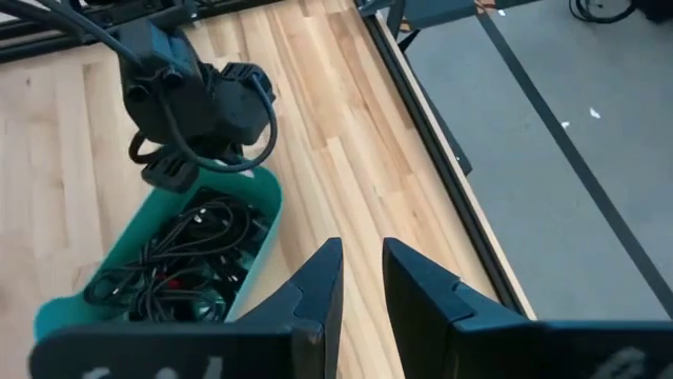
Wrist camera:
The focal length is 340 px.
the wooden worktop at pixel <347, 137> depth: 22.9 inches
viewer distance to the teal tub at pixel <267, 205>: 19.5 inches
more remote of the spot at pixel <131, 82> and the spot at pixel <563, 231>: The spot at pixel <563, 231>
the spot at pixel <442, 310> distance from viewpoint: 2.6 inches
straight-line distance the spot at pixel <41, 159> to the teal tub at pixel <267, 205>: 15.2 inches
